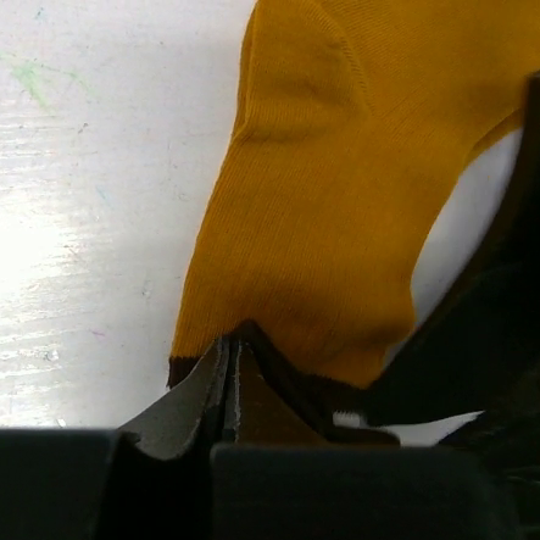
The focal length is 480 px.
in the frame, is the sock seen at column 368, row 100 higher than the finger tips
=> yes
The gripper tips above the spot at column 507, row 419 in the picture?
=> yes
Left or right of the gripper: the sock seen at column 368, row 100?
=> right
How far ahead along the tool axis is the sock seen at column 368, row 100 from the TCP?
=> 8.2 cm
